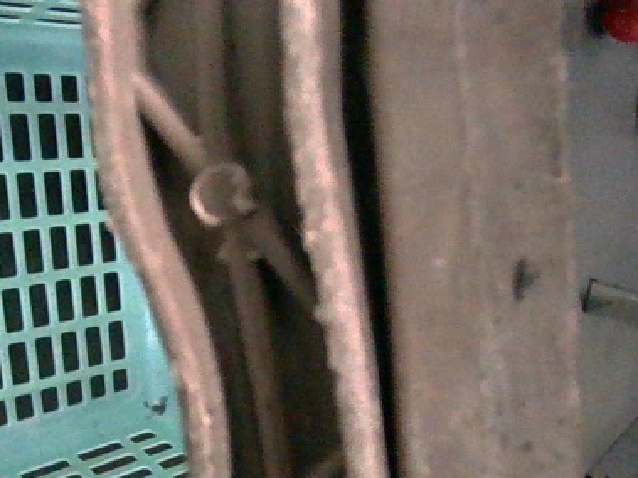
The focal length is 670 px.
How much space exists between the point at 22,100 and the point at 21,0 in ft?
0.15

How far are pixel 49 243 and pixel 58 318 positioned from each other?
39 millimetres

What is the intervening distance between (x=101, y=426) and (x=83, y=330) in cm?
5.2

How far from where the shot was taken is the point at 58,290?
328 millimetres

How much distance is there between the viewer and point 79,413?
338 mm

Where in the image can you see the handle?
(239, 281)

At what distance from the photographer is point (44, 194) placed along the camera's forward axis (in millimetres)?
318

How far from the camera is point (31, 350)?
32.1 centimetres

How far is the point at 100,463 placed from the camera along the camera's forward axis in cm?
31.3

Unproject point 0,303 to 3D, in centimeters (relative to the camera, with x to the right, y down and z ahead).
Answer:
(-15.2, 3.1, 30.8)

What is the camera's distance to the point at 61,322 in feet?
1.09

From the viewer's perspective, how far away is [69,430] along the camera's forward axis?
329 millimetres

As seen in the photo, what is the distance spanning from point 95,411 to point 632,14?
0.79 metres

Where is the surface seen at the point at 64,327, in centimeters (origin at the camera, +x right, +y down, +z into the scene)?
(-13.0, 4.5, 33.3)

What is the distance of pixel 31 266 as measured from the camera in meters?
0.32
